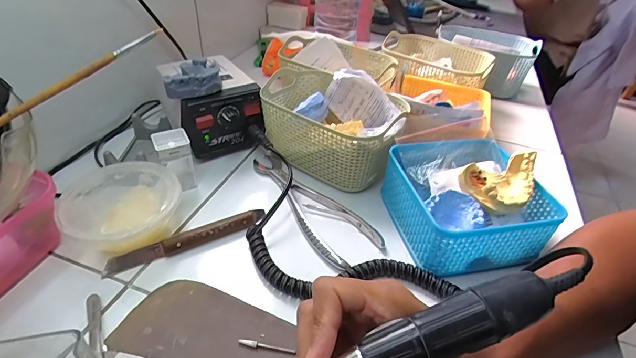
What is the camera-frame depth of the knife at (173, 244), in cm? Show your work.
Edges: (104, 268), (264, 213)
Actual span across the view: about 16.3 cm
Apparent span = sqrt((264 - 104)^2 + (268 - 213)^2) = 169 px
Focal length: about 360 px
Depth = focal length * actual span / apparent span = 360 * 16.3 / 169 = 34.7 cm
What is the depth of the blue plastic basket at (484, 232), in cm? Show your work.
Edges: (386, 207), (564, 208)
Actual span across the view: about 18.2 cm
Apparent span = sqrt((564 - 386)^2 + (208 - 207)^2) = 178 px
Depth = focal length * actual span / apparent span = 360 * 18.2 / 178 = 36.8 cm
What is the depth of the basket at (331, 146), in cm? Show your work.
Edges: (269, 79), (374, 182)
Actual span across the view: about 19.0 cm
Apparent span = sqrt((374 - 269)^2 + (182 - 79)^2) = 147 px
Depth = focal length * actual span / apparent span = 360 * 19.0 / 147 = 46.5 cm
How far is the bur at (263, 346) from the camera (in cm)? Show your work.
Edges: (237, 341), (295, 351)
Actual span across the view: about 4.4 cm
Apparent span = sqrt((295 - 237)^2 + (351 - 341)^2) = 59 px
Depth = focal length * actual span / apparent span = 360 * 4.4 / 59 = 26.8 cm
